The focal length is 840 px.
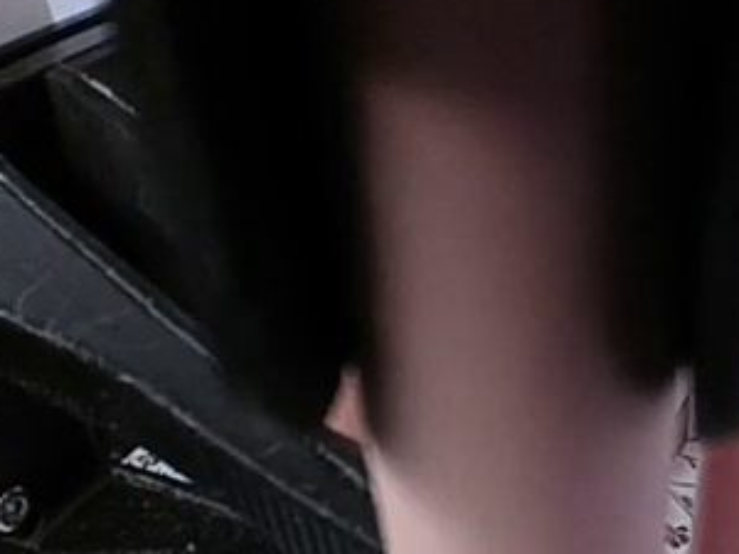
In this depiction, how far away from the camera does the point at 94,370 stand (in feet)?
0.259

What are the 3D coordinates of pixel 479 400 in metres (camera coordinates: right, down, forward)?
(0.005, 0.006, 0.037)

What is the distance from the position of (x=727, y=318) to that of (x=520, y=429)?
1.1 centimetres

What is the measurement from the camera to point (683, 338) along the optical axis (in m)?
0.037

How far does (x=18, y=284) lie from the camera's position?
0.082m

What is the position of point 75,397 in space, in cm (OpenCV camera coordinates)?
(-3.1, 1.2, 8.3)

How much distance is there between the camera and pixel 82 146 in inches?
4.07

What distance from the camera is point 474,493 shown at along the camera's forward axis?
1.56 inches

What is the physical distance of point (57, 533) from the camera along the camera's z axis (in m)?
0.109

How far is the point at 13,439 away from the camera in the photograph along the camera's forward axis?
10.5 cm

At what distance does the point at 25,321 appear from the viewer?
8.0 cm

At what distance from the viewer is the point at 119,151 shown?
99 millimetres

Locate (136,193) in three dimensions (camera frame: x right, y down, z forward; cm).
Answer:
(-2.8, -1.0, 9.8)
